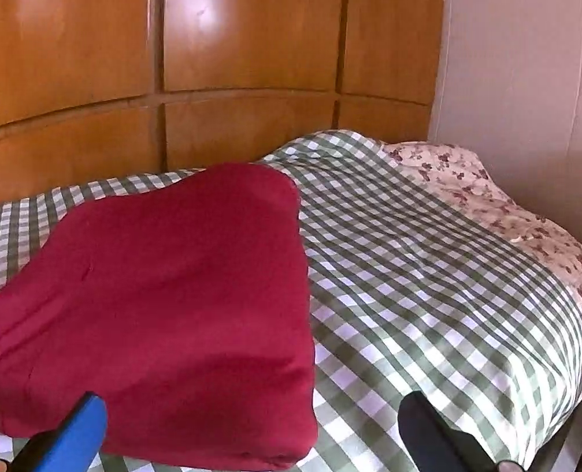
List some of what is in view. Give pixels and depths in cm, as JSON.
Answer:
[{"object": "dark red garment", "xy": [159, 315], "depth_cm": 18.7}, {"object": "floral pillow", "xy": [510, 212], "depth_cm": 68.0}]

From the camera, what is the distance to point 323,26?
2.242 feet

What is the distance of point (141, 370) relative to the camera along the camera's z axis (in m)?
0.162

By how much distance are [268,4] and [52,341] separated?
67.7 cm

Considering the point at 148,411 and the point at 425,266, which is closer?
the point at 148,411

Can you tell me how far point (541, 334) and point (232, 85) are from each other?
630mm

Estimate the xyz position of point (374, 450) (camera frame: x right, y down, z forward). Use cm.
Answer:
(5.6, 13.0, 19.0)

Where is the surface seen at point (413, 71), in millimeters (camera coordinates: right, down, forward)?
(350, -474, 901)

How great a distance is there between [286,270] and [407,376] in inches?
4.93

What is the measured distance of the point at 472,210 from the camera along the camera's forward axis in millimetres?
640

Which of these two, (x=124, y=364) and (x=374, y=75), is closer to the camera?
(x=124, y=364)

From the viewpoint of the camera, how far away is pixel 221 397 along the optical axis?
159mm

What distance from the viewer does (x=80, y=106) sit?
48.4cm

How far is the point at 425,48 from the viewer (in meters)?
0.889

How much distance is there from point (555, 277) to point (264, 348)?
50.7 cm

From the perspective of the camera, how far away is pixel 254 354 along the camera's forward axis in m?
0.186

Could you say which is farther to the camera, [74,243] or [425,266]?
[425,266]

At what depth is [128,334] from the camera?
173mm
